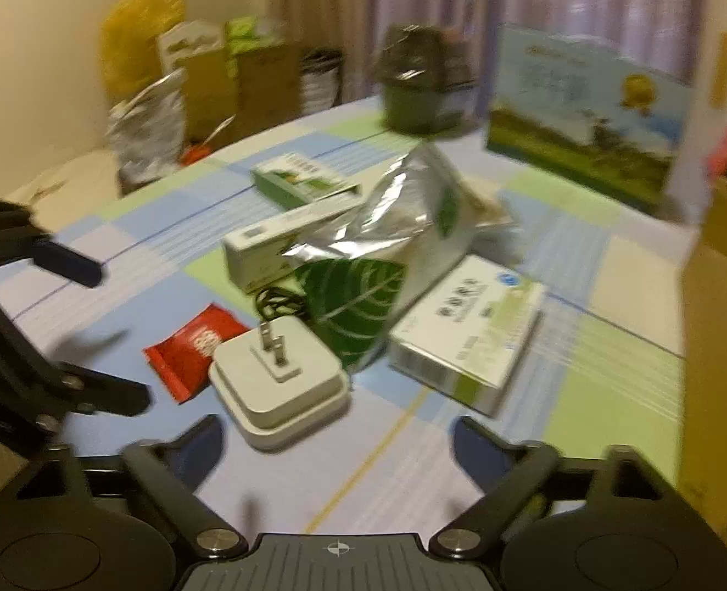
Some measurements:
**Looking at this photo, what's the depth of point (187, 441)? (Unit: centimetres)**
It's 9.7 centimetres away.

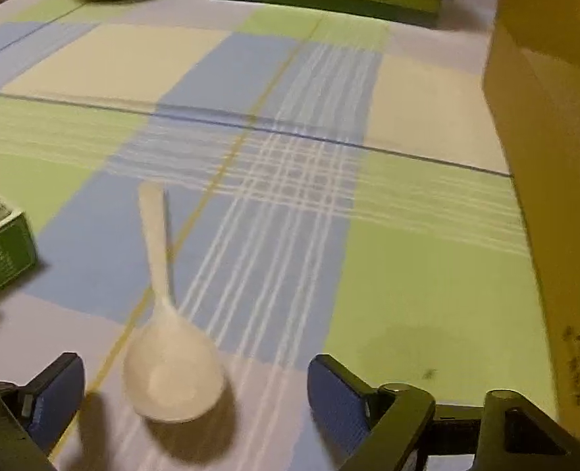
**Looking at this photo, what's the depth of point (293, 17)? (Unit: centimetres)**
It's 49.1 centimetres away.

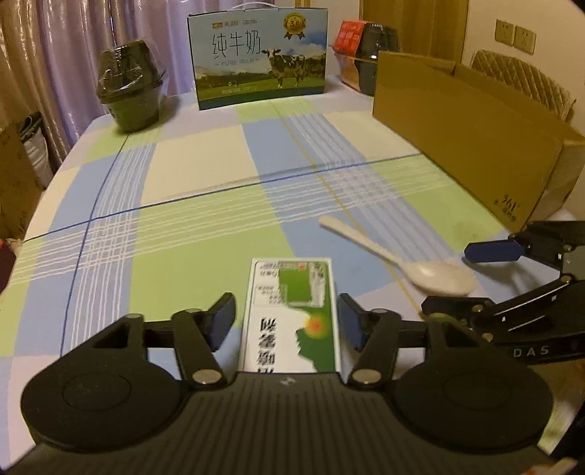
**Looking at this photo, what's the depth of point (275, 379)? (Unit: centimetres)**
It's 6.1 centimetres away.

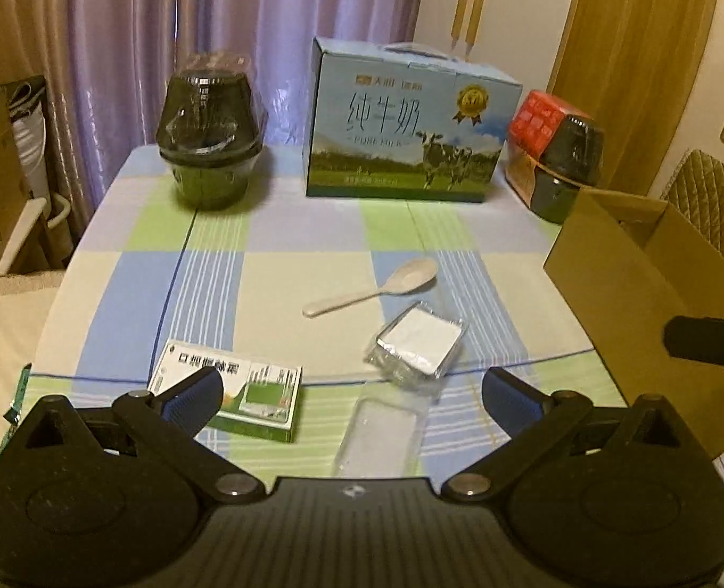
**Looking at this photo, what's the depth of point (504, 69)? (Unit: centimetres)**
It's 75.5 centimetres away.

